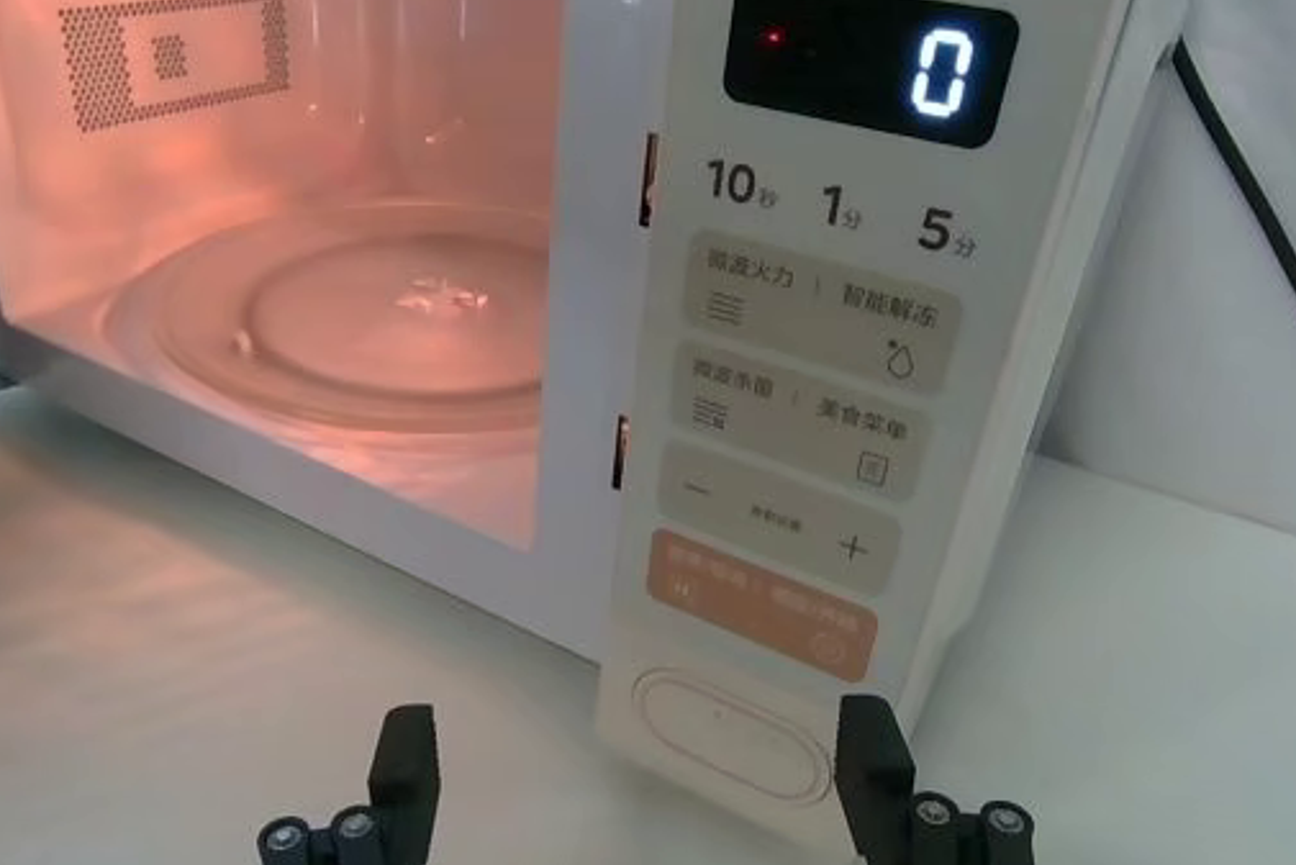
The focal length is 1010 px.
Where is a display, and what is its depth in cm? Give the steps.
Position in the image: (873, 65)
Edges: (730, 41), (1007, 82)
Apparent span = sqrt((1007 - 730)^2 + (82 - 41)^2) = 280 px
Physical span: about 5.2 cm
Depth = focal length * physical span / apparent span = 1010 * 5.2 / 280 = 18.8 cm
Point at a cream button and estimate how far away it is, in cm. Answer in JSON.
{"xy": [735, 730], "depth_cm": 27.0}
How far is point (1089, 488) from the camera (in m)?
0.49
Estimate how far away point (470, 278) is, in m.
0.52
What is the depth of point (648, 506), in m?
0.26
